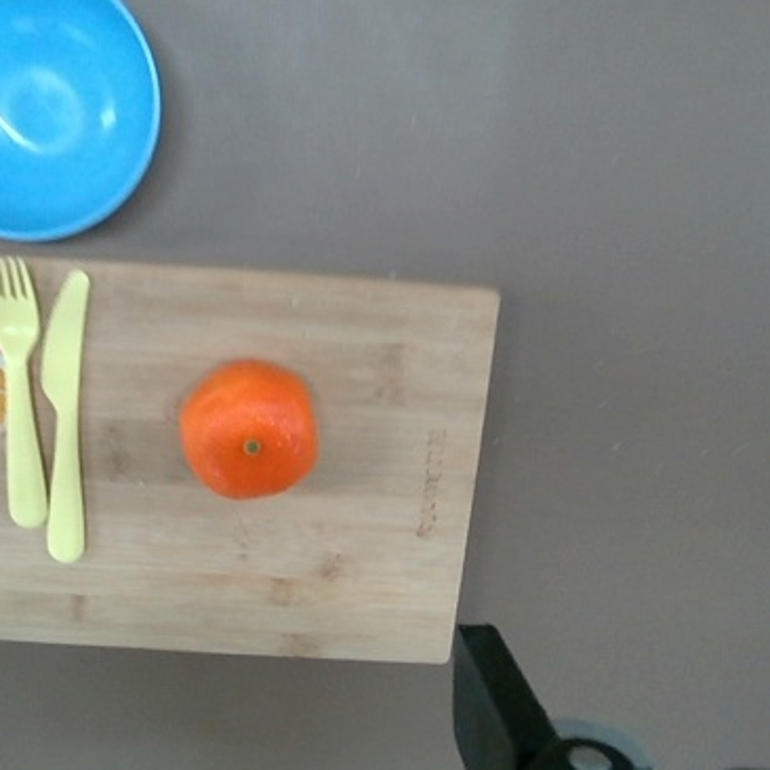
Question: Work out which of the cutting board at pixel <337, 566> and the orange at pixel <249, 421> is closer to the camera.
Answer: It's the orange.

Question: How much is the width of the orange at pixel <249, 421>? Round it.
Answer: Maybe 0.07 metres.

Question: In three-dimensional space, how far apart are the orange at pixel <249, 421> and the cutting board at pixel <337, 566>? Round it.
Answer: Straight line: 0.14 metres.

